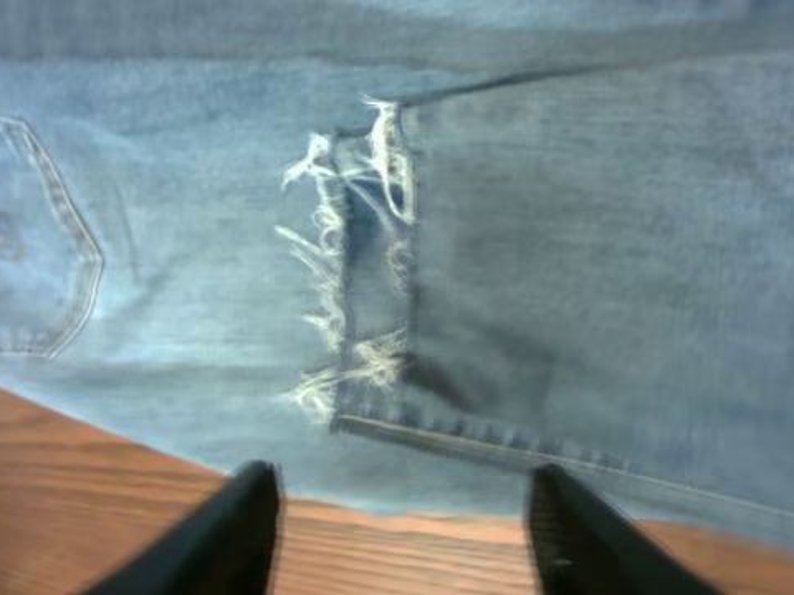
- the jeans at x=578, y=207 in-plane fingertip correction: 2.7 inches to the right, 0.6 inches up
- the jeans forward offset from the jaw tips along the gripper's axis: 5.4 inches
